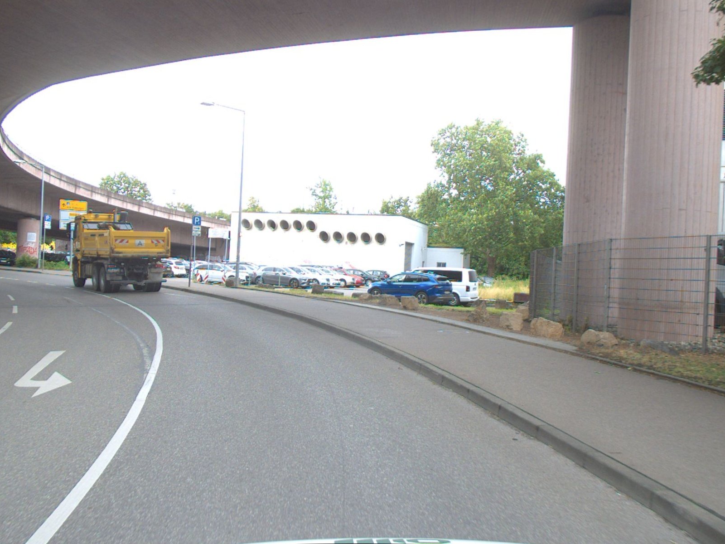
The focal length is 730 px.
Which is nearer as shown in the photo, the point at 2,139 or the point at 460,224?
the point at 2,139

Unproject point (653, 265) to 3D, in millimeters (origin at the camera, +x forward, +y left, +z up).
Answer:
(15673, -6206, 124)

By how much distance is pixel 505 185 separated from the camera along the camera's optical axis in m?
80.0

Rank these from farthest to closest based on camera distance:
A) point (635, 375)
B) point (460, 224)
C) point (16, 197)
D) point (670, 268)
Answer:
point (460, 224) > point (16, 197) > point (670, 268) > point (635, 375)

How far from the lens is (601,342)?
1386 cm

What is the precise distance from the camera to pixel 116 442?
245 inches

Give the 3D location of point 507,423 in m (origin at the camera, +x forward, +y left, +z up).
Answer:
(7.21, -1.42, -1.41)

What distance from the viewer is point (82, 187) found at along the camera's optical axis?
227 feet

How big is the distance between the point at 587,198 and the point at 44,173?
46030mm

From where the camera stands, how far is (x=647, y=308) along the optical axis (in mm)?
15718

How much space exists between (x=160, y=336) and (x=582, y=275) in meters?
10.3

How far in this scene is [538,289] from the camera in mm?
23326

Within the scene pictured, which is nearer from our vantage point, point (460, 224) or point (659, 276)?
point (659, 276)

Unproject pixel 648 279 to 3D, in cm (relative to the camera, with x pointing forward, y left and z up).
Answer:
(1574, -611, -15)

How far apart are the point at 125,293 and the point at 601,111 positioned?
20429 millimetres

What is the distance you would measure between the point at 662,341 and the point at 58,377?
11268 millimetres

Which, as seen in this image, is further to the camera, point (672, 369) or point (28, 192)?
point (28, 192)

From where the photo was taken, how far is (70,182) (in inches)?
2632

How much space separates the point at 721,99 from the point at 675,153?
1.51 metres

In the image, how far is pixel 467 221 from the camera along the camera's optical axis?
77.7 m

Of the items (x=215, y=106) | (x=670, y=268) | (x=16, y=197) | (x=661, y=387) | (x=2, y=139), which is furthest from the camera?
(x=16, y=197)

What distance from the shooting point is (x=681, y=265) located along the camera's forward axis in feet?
50.7

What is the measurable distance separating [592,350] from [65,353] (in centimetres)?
880
